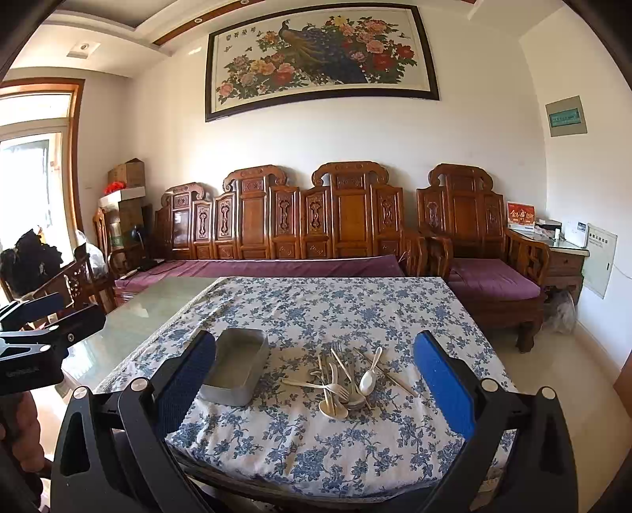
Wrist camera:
The depth of the surface at 405,262 is 138 cm.
Seen from the camera, of the surface at 336,165 and the surface at 249,368 the further one is the surface at 336,165.
Looking at the surface at 422,315 and the surface at 288,138, the one further back is the surface at 288,138.
Comparing the surface at 440,399 with the surface at 157,184, the object at greater depth is the surface at 157,184.
The estimated distance from the surface at 336,165 to the surface at 157,184 is 169 cm.
